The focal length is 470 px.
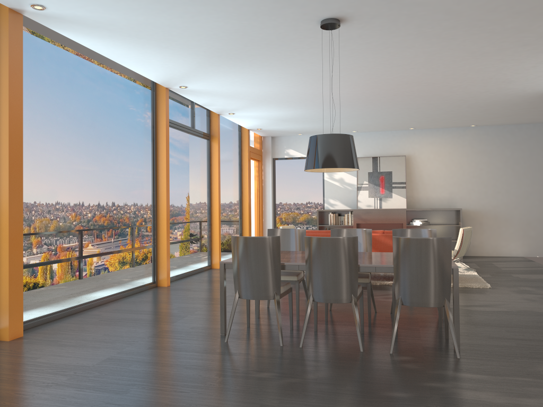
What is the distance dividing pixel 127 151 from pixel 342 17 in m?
3.59

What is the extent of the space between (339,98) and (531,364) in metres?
5.70

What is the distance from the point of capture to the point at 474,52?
19.4 ft

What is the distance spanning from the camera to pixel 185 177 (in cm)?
855

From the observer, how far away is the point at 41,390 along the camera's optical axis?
318 cm

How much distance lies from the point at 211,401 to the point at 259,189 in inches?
381

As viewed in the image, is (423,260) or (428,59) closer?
(423,260)

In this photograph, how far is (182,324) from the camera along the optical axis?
195 inches

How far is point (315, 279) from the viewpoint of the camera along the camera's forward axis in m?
4.13

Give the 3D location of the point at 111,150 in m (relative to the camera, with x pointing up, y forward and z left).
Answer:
(0.66, 6.34, 2.16)

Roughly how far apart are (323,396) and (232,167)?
8.26 meters

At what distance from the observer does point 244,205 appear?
11457 mm

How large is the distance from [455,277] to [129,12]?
3.90 metres

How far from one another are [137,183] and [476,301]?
4947mm

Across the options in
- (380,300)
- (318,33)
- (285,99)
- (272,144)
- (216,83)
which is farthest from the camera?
(272,144)

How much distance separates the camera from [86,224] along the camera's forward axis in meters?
5.81

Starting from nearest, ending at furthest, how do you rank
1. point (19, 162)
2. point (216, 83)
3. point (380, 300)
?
1. point (19, 162)
2. point (380, 300)
3. point (216, 83)

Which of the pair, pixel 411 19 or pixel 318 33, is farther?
pixel 318 33

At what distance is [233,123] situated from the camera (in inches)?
434

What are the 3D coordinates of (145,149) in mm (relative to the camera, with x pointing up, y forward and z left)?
(761, 7196, 1927)

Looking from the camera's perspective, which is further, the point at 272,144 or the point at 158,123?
the point at 272,144

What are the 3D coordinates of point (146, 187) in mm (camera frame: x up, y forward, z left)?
(177, 7209, 1914)

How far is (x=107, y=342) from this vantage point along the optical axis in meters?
4.31
